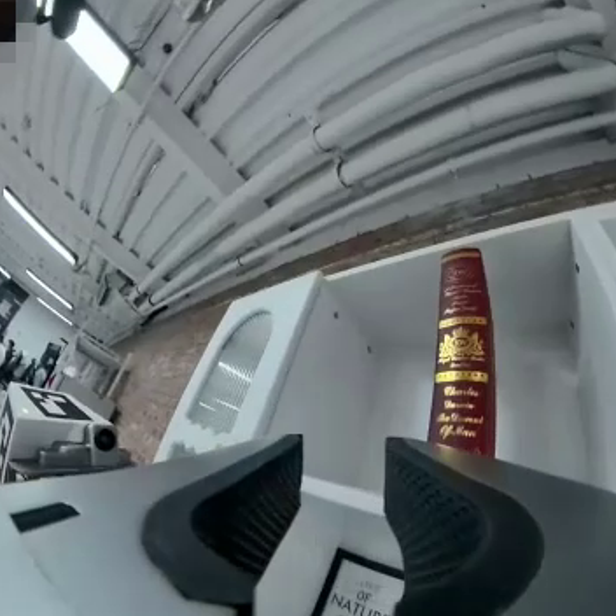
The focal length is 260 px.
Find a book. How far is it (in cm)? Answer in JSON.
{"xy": [462, 347], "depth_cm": 23.3}
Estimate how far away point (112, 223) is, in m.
2.097
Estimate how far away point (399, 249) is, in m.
0.941
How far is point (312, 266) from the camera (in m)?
1.250
